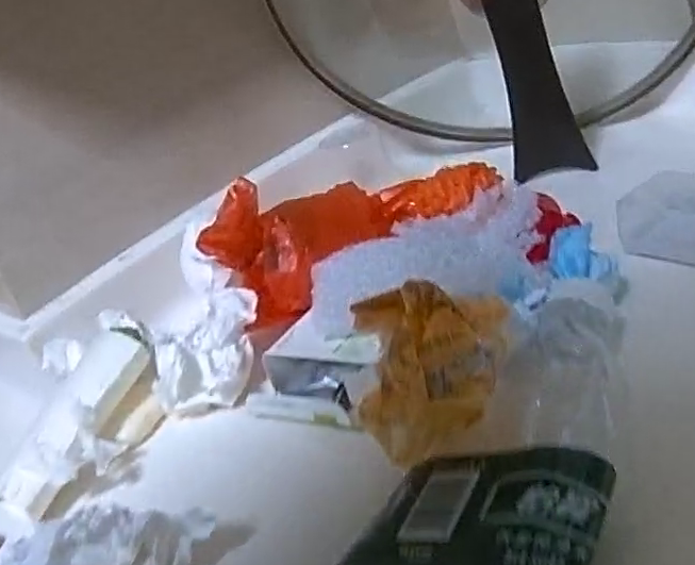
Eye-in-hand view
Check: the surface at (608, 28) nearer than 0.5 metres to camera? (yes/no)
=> no
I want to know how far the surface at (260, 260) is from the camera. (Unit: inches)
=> Close to 17.4 inches.
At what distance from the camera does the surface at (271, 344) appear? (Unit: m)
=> The surface at (271, 344) sits about 0.439 metres away.
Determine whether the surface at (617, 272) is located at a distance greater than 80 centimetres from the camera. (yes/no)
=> no
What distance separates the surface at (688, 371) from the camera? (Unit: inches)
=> About 12.7 inches.
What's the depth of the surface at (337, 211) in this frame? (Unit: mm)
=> Close to 470 millimetres.
